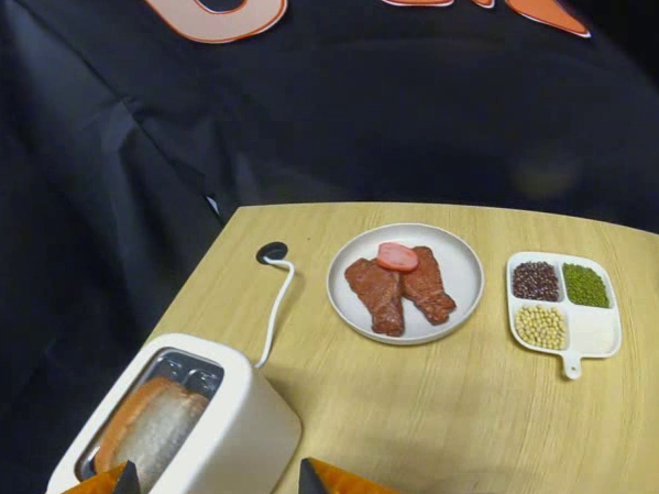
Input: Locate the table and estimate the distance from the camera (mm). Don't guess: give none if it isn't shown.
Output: 448,427, 306 millimeters
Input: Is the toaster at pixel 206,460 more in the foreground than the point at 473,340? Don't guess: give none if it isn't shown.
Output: Yep
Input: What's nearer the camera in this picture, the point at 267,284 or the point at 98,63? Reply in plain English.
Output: Looks like the point at 267,284.
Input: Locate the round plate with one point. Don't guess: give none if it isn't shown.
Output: 462,260
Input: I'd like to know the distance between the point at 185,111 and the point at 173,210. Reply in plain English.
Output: 321 millimeters or so.
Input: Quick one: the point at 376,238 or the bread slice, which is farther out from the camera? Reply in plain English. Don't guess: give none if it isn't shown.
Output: That's the point at 376,238.
